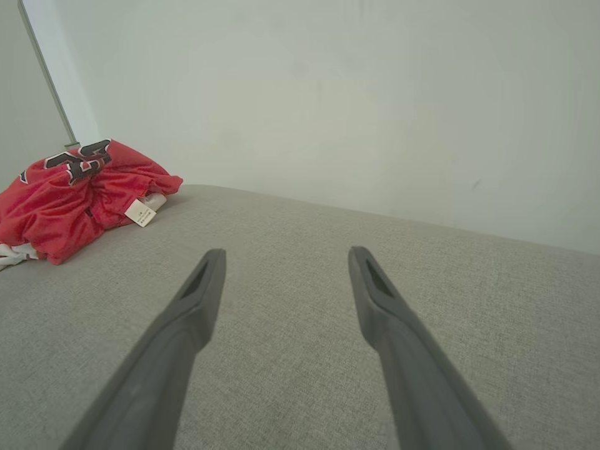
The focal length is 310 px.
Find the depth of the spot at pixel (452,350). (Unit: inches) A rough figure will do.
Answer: 7
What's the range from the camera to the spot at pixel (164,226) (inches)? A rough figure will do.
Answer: 15
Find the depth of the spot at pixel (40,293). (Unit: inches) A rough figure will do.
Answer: 11
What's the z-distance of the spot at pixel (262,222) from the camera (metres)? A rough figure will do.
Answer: 0.37
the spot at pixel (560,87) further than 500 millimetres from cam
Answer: no
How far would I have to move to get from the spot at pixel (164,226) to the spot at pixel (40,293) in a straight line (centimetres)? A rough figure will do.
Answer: 14
